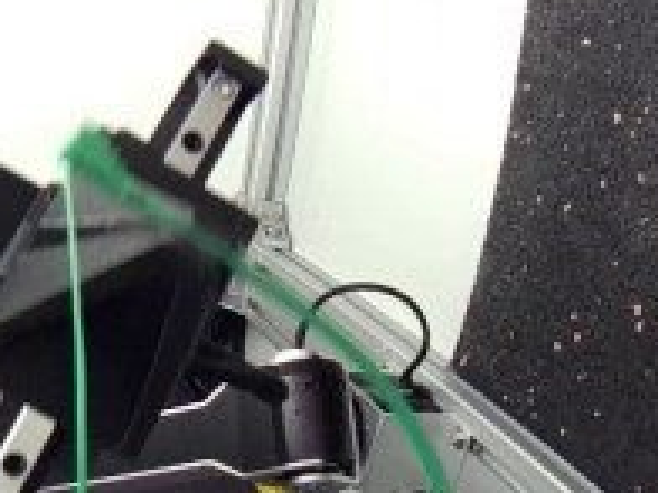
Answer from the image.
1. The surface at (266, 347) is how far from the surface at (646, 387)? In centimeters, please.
46.9cm
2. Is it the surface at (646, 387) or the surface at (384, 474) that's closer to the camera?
The surface at (646, 387)
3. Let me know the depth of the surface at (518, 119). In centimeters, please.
49.3cm
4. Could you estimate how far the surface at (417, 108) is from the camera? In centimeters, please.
61.9cm
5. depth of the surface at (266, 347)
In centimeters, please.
78.6cm
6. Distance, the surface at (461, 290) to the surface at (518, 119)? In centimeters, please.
13.4cm
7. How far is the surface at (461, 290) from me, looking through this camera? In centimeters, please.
55.7cm
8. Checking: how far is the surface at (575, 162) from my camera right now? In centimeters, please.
44.6cm
